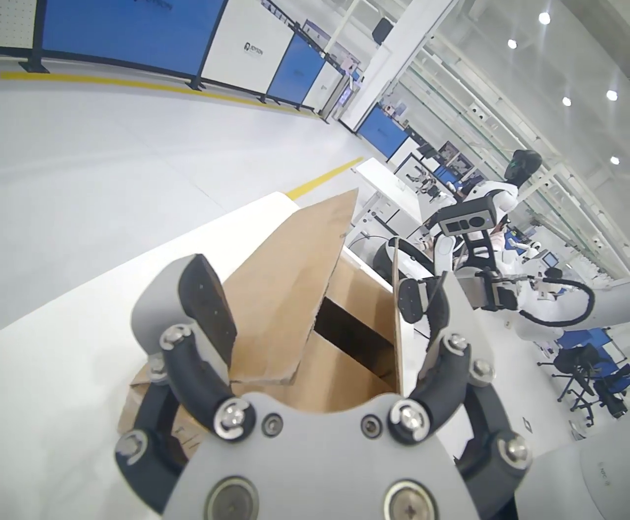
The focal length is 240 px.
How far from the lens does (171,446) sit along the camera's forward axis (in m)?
0.066

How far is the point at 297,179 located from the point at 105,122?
161.8 centimetres

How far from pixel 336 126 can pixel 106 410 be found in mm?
6332

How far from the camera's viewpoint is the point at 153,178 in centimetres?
134.0

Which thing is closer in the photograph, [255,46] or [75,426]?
[75,426]

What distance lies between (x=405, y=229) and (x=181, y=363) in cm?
327.9

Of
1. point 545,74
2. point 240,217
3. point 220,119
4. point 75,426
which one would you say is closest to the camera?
point 75,426

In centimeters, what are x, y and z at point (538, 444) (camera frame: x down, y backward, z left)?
(176.8, -200.2, -206.9)

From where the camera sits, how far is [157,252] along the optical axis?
37.9cm

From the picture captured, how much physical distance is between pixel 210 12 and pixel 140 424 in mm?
3140

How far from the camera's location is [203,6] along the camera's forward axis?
1869 mm

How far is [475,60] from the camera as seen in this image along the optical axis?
15.278ft

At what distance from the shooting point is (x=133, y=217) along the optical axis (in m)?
1.112

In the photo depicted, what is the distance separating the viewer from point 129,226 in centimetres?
106.7

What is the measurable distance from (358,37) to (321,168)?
13.031 ft

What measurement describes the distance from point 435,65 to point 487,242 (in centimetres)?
699.5

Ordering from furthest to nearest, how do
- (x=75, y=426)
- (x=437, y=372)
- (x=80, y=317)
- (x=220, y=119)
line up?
1. (x=220, y=119)
2. (x=80, y=317)
3. (x=75, y=426)
4. (x=437, y=372)

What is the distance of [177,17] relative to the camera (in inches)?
70.39

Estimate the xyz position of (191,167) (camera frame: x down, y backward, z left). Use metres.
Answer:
(-0.652, -1.614, 0.918)

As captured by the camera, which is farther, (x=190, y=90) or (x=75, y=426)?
(x=190, y=90)

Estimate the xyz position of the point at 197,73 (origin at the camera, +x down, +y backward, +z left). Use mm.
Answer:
(-1975, -2366, 1319)

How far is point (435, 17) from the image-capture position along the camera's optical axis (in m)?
3.911

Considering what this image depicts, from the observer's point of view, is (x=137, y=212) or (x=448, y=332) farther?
(x=137, y=212)
